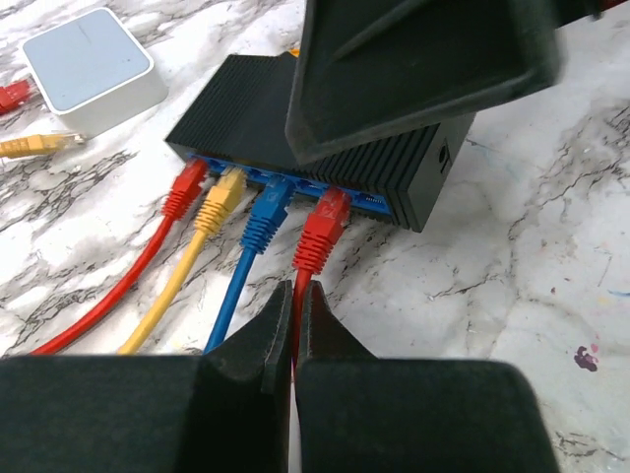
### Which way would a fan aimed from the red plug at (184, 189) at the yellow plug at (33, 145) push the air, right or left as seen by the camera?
left

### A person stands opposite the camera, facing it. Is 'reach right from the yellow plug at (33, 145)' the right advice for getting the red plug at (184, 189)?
no

